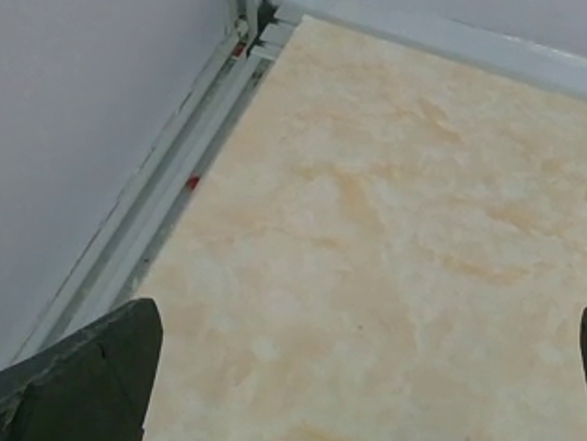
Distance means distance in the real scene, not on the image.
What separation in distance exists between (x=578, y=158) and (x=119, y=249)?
33.6cm

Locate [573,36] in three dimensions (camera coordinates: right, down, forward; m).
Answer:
(0.224, -0.148, 0.561)

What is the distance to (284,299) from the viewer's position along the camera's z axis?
0.45 m

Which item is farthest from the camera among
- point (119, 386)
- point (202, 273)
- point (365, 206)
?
point (365, 206)

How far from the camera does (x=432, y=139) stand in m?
0.53

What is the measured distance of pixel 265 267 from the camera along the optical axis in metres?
0.47

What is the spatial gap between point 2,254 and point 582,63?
45.1 centimetres

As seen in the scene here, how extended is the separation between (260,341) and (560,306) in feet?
0.63

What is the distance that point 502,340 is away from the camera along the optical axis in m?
0.44

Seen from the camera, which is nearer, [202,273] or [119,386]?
[119,386]

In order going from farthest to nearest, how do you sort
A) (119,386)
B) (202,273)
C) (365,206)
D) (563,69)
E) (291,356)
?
1. (563,69)
2. (365,206)
3. (202,273)
4. (291,356)
5. (119,386)

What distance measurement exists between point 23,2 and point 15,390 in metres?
0.33

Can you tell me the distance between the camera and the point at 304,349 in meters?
0.43

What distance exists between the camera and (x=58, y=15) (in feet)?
1.38

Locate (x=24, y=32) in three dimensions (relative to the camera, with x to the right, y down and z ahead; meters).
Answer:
(-0.141, -0.099, 0.397)

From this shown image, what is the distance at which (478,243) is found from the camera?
47.8 cm

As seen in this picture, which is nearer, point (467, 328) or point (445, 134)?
point (467, 328)

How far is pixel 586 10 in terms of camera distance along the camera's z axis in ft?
1.77

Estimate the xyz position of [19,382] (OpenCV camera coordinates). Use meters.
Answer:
(-0.038, 0.022, 0.104)

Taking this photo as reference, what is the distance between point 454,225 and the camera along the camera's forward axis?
0.49m

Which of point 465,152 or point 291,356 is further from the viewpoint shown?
point 465,152

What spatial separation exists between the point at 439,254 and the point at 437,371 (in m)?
0.08

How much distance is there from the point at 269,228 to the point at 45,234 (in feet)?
0.46
